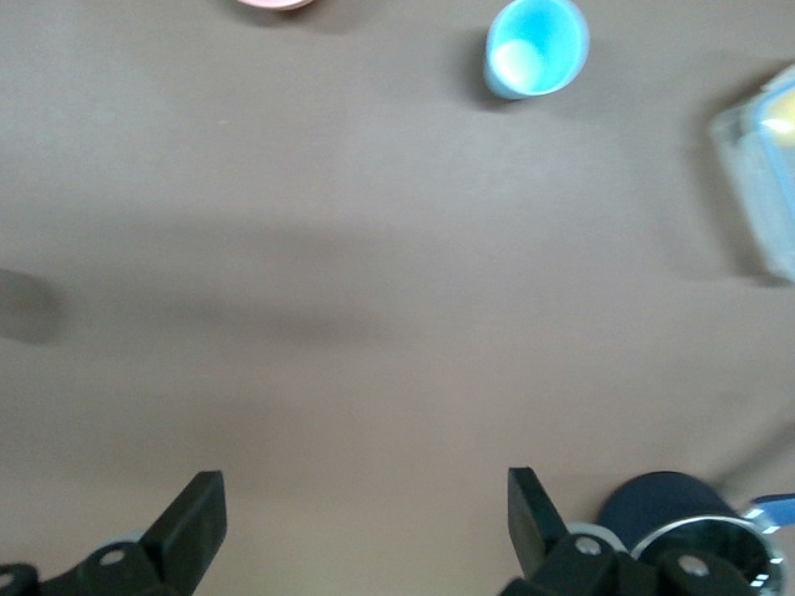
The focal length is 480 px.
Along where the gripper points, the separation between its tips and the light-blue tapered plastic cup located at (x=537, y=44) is 0.324m.
